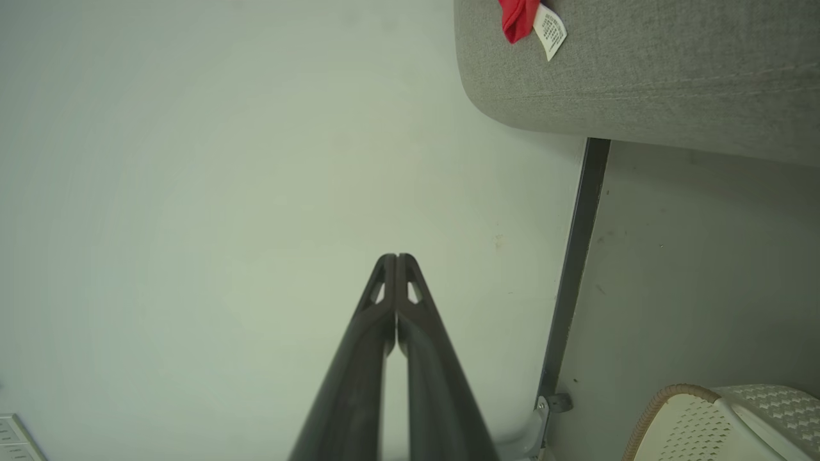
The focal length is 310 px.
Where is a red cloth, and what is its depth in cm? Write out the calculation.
Position in the image: (519, 31)
Edge pixels: (501, 21), (533, 21)
Size in the image = 533 − 501 = 32 px
True size ≈ 2.3 cm
Distance from the camera = focal length × true size / size in the image = 310 × 2.3 / 32 = 22.3 cm
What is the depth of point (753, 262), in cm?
36.4
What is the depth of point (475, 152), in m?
0.549
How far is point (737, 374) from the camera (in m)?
0.392
